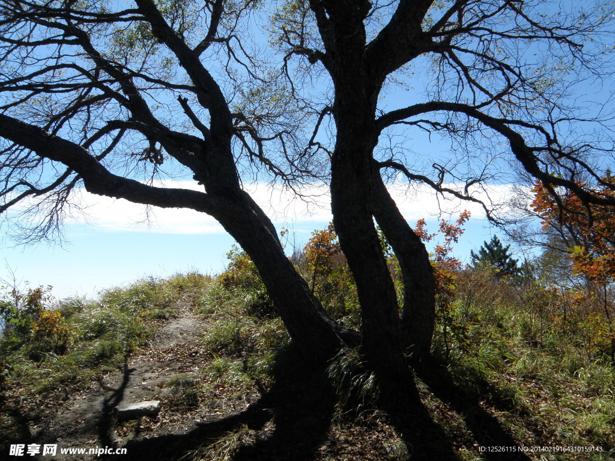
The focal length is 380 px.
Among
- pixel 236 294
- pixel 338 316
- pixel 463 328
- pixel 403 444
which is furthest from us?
pixel 236 294

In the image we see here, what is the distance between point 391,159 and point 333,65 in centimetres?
191

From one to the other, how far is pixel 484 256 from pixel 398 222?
2460cm

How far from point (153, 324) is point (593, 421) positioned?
6.93 meters

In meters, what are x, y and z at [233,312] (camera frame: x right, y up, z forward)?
(-1.52, -1.68, 7.86)

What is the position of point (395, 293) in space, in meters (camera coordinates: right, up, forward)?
(0.95, -0.68, 4.16)

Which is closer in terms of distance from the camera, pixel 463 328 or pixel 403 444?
pixel 403 444

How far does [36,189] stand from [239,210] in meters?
2.40

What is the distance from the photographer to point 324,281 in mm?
7898

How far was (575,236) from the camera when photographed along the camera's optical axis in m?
4.95

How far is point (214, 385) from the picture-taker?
16.0 feet

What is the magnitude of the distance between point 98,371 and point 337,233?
4045mm

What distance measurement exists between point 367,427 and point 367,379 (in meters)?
0.48

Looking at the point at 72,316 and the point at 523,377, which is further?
the point at 72,316

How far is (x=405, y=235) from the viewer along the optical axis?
4.76 meters

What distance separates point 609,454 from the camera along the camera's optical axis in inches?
134

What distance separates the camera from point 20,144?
377 cm

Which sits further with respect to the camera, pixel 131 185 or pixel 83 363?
pixel 83 363

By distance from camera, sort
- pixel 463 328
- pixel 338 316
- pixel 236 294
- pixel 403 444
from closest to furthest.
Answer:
pixel 403 444 → pixel 463 328 → pixel 338 316 → pixel 236 294

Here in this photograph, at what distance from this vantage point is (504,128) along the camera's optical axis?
4395mm

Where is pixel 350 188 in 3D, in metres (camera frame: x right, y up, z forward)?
(0.45, 0.43, 3.98)

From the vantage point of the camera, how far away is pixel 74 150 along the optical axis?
12.7 ft

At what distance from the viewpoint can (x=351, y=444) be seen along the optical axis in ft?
11.6
